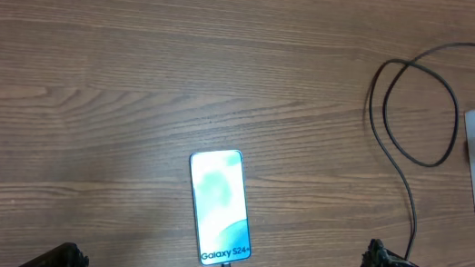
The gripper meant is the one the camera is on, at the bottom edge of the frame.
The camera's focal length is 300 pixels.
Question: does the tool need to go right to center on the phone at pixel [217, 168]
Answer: No

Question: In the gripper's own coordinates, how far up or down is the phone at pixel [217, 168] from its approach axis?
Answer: 13.0 cm down

